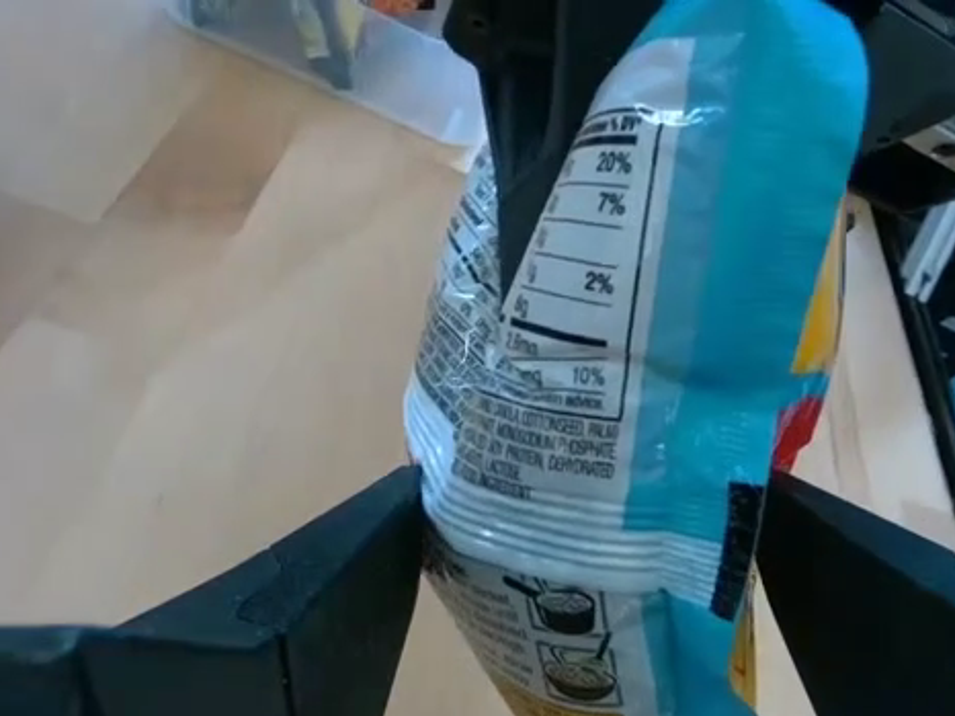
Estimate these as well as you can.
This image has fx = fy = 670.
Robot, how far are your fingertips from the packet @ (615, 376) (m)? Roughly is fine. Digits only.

0.03

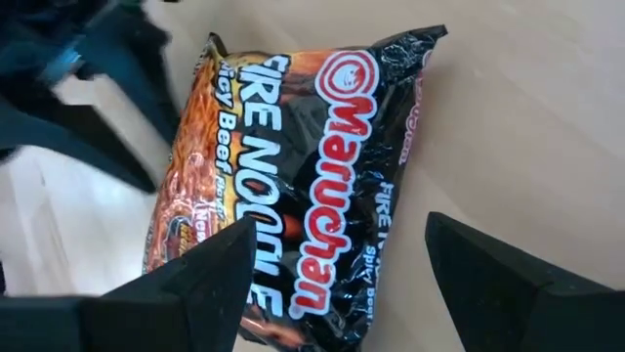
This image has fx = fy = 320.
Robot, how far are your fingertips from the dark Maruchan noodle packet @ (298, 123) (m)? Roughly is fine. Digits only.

0.04

